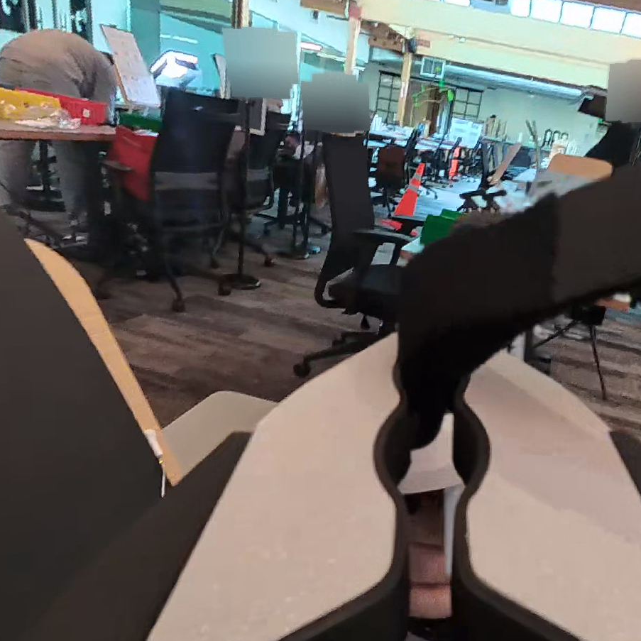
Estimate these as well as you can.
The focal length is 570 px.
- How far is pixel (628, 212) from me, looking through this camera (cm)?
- about 7.1 cm
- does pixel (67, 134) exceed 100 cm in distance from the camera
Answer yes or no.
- yes
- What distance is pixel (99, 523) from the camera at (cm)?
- about 38.5 cm
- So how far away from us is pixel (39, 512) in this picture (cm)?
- about 35.9 cm
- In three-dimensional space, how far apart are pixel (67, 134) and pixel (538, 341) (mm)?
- about 2580 mm
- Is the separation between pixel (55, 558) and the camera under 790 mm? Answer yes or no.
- yes
